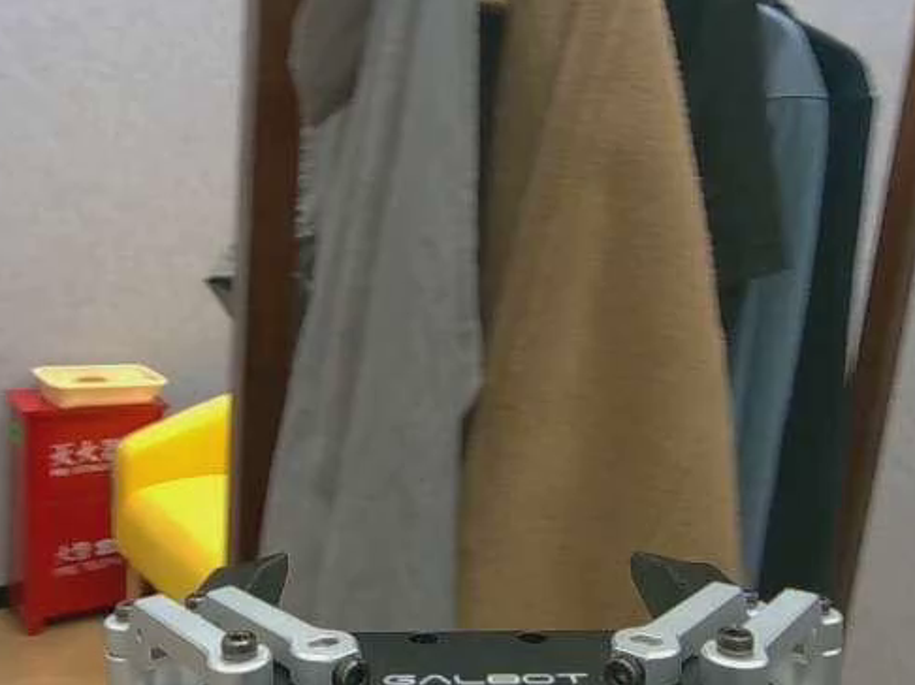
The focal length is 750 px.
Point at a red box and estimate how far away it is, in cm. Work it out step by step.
Pixel: (89, 482)
Edge pixels: (86, 409), (86, 612)
Apparent span = 612 − 409 = 203 px
Actual span ≈ 52.8 cm
Distance = focal length × actual span / apparent span = 750 × 52.8 / 203 = 195.1 cm
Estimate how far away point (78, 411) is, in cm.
178.9
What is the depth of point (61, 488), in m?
1.798
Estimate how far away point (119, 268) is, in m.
1.987
